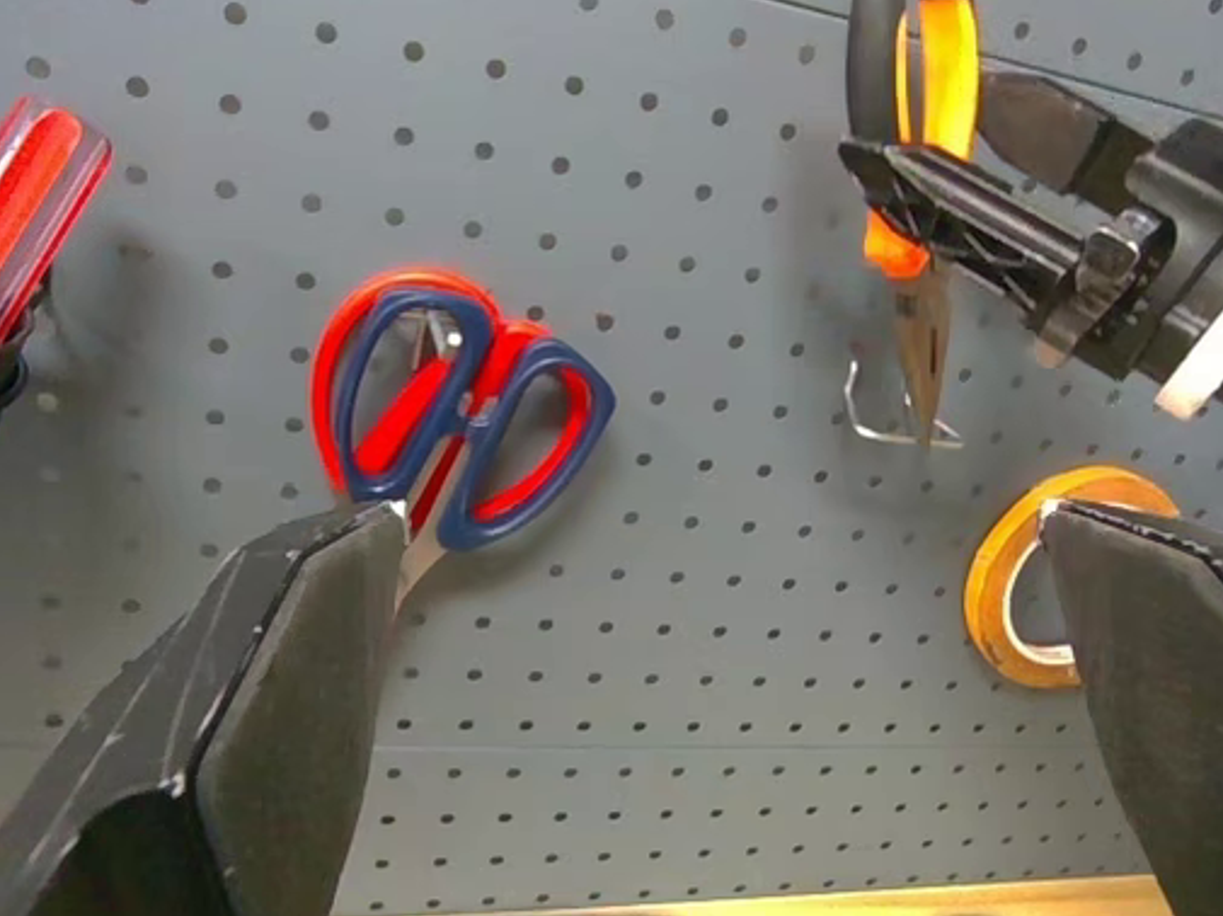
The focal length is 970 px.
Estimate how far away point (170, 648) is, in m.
0.071
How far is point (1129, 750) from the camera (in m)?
0.091
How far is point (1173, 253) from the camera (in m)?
0.228
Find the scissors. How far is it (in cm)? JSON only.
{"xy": [425, 456], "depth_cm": 31.2}
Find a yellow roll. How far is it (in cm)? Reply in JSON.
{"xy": [1032, 665], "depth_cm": 43.4}
